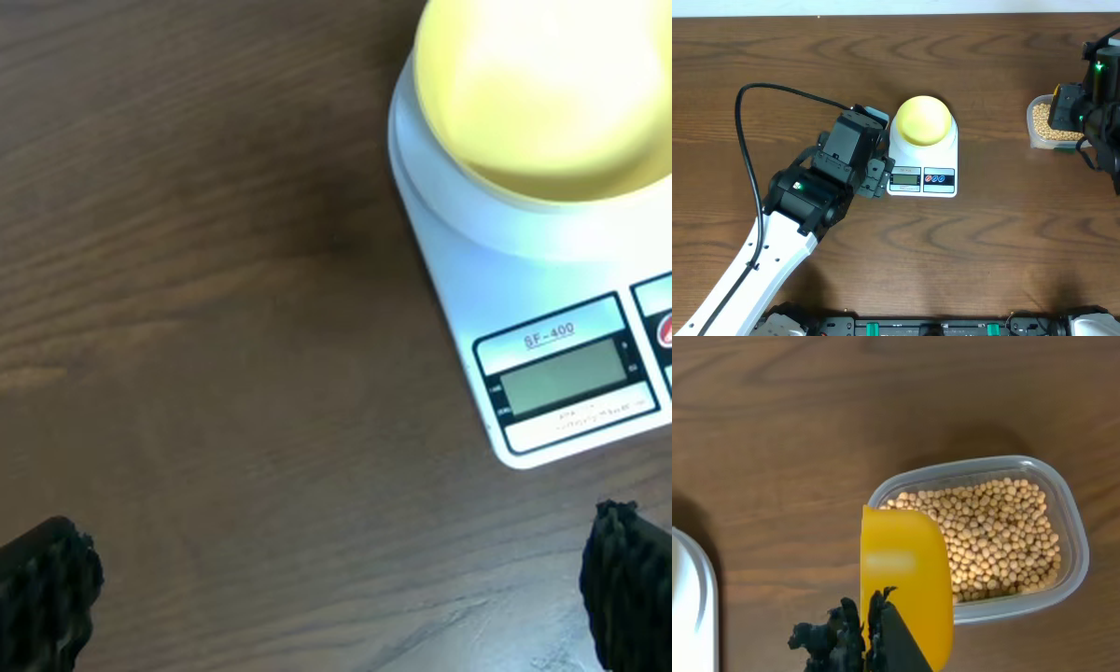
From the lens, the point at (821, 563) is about 14.8 inches away.
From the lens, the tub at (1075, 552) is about 12.1 inches away.
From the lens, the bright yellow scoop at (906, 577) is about 4.8 inches away.
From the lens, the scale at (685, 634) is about 12.7 inches away.
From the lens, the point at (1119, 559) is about 14.8 inches away.
